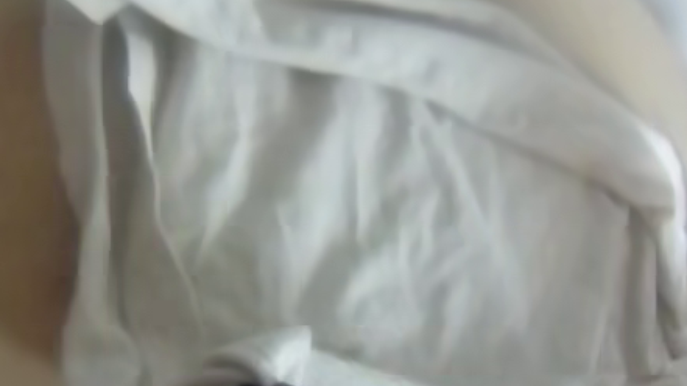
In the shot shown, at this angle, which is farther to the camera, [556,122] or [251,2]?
[556,122]

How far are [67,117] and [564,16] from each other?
358 mm

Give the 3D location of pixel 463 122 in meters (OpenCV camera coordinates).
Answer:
(0.060, -0.036, 0.262)

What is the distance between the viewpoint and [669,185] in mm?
379

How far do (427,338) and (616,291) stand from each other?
7.62 inches

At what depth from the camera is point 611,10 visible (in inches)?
17.56

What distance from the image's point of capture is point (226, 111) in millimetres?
183

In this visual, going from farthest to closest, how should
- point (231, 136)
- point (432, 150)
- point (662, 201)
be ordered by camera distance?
point (662, 201)
point (432, 150)
point (231, 136)

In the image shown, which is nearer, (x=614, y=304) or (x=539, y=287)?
(x=539, y=287)

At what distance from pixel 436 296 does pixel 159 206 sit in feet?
0.412

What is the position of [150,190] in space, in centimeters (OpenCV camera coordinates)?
(-5.9, -0.1, 15.7)

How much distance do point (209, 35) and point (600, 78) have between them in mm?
332

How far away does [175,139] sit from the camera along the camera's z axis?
17.0cm

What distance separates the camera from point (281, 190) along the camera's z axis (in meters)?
0.189

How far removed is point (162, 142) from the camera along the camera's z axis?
16.7 centimetres

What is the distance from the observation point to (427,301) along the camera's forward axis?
0.223 meters

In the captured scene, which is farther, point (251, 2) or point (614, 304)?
point (614, 304)

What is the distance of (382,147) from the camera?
223mm

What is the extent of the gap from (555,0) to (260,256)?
0.320 m

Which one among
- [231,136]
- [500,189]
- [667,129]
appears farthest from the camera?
[667,129]

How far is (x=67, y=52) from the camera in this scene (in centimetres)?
15.7

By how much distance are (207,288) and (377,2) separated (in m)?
0.145

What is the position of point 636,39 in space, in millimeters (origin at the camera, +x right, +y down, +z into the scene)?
(299, -160, 471)
